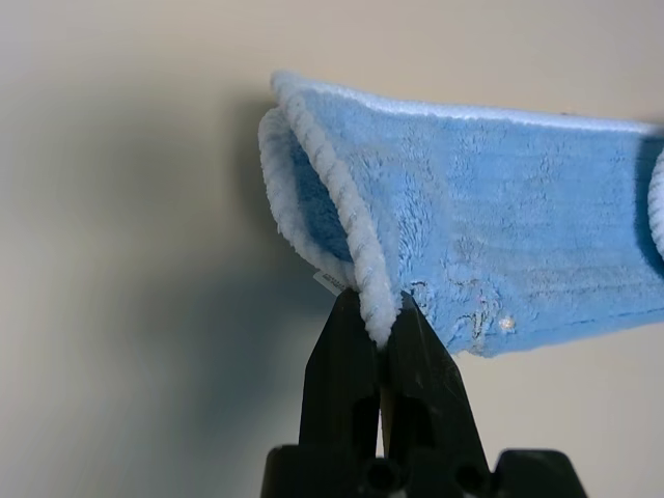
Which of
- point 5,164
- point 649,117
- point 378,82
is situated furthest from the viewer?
point 649,117

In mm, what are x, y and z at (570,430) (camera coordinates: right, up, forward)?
(118, -88, 201)

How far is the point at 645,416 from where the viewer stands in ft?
0.729

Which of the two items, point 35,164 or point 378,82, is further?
point 378,82

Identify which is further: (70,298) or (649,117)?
(649,117)

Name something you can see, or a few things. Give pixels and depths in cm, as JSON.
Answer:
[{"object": "white edging", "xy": [377, 302], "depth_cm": 9.0}]

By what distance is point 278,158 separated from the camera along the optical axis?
0.120 metres

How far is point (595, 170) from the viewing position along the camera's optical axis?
184 millimetres

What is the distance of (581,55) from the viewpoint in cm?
21.9

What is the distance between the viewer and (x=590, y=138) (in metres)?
0.184

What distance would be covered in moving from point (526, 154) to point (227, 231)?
0.125 m

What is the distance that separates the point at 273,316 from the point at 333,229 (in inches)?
1.94

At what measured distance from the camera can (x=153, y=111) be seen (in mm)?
138

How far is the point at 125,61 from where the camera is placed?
0.136 metres

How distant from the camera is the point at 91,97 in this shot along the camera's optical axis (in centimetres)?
13.1

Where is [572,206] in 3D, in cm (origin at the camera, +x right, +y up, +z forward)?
(10.5, 2.0, 17.8)

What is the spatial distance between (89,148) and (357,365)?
111mm

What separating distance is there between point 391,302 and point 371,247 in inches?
0.56
